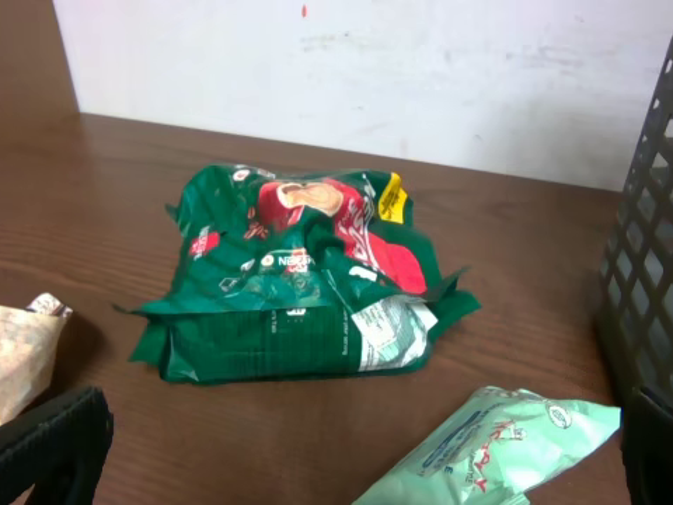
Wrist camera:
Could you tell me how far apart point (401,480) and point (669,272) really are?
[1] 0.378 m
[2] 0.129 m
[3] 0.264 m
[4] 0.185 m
[4]
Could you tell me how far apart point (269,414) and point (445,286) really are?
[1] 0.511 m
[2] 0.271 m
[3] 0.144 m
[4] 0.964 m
[3]
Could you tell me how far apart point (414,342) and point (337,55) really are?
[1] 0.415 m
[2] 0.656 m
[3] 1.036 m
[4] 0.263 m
[1]
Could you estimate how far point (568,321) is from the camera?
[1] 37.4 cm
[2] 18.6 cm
[1]
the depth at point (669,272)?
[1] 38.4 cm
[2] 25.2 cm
[2]
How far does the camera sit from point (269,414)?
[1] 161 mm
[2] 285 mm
[2]
